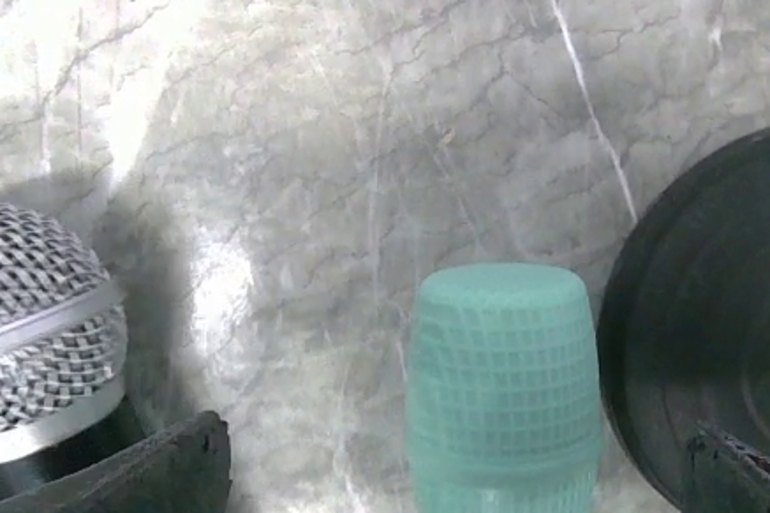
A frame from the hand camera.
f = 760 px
Operator: Where would the mint-green microphone land, top or bottom, once the image is given a quarter-turn clockwise? Return JSON.
Robot: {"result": "bottom"}
Operator: To slide the mint-green microphone toward the centre of the photo, which side of it should you push on, right or left? Return JSON.
Robot: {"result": "right"}
